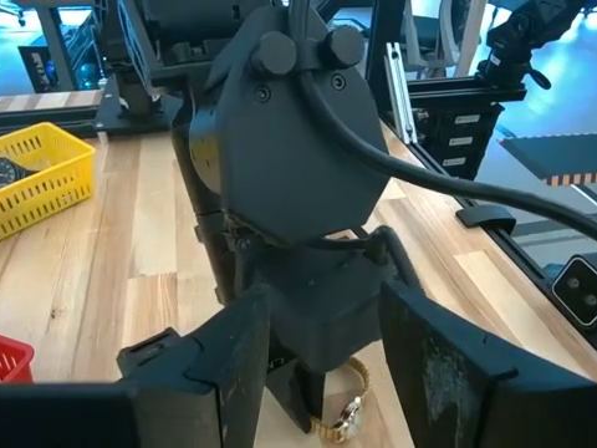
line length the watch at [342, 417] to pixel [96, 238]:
0.30 m
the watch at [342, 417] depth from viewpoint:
0.27 m
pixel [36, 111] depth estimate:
0.61 m
